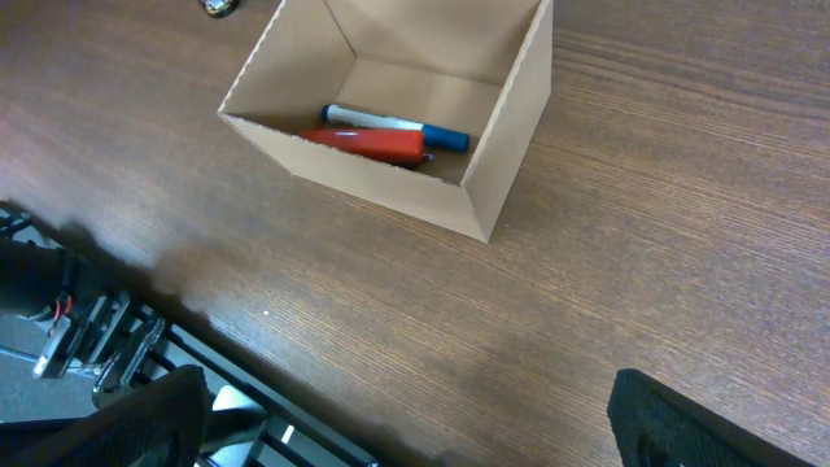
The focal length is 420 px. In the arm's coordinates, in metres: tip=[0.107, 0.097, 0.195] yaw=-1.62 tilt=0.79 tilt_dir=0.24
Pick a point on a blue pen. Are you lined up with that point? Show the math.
Blue pen: at (442, 138)
Going straight down, the gripper lands at: (497, 377)
Offset right in the image: about -0.032 m
Offset up in the image: about 0.181 m
Image right, in the arm's axes = (cos(yaw), sin(yaw)) = (cos(-1.62), sin(-1.62)) = (-0.049, -0.999)
Image up, in the arm's axes = (-sin(yaw), cos(yaw)) = (0.999, -0.049)
Move = offset right * image right + offset up * image up = -0.032 * (-0.049, -0.999) + 0.181 * (0.999, -0.049) = (0.182, 0.023) m
New position = tip + move = (0.107, 0.097) + (0.182, 0.023) = (0.289, 0.120) m
Length of the move = sqrt(0.182^2 + 0.023^2) = 0.183 m
Lined up (within 0.02 m)? 0.183 >= 0.02, so no
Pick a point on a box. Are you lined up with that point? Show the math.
Box: at (436, 62)
Going straight down, the gripper lands at: (497, 377)
Offset right in the image: about -0.038 m
Offset up in the image: about 0.256 m
Image right, in the arm's axes = (cos(yaw), sin(yaw)) = (cos(-1.62), sin(-1.62)) = (-0.049, -0.999)
Image up, in the arm's axes = (-sin(yaw), cos(yaw)) = (0.999, -0.049)
Move = offset right * image right + offset up * image up = -0.038 * (-0.049, -0.999) + 0.256 * (0.999, -0.049) = (0.258, 0.025) m
New position = tip + move = (0.107, 0.097) + (0.258, 0.025) = (0.365, 0.122) m
Length of the move = sqrt(0.258^2 + 0.025^2) = 0.259 m
Lined up (within 0.02 m)? 0.259 >= 0.02, so no
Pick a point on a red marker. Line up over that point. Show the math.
Red marker: at (393, 147)
Going straight down, the gripper lands at: (497, 377)
Offset right in the image: about -0.067 m
Offset up in the image: about 0.168 m
Image right, in the arm's axes = (cos(yaw), sin(yaw)) = (cos(-1.62), sin(-1.62)) = (-0.049, -0.999)
Image up, in the arm's axes = (-sin(yaw), cos(yaw)) = (0.999, -0.049)
Move = offset right * image right + offset up * image up = -0.067 * (-0.049, -0.999) + 0.168 * (0.999, -0.049) = (0.171, 0.059) m
New position = tip + move = (0.107, 0.097) + (0.171, 0.059) = (0.278, 0.156) m
Length of the move = sqrt(0.171^2 + 0.059^2) = 0.181 m
Already lined up (within 0.02 m)? 0.181 >= 0.02, so no
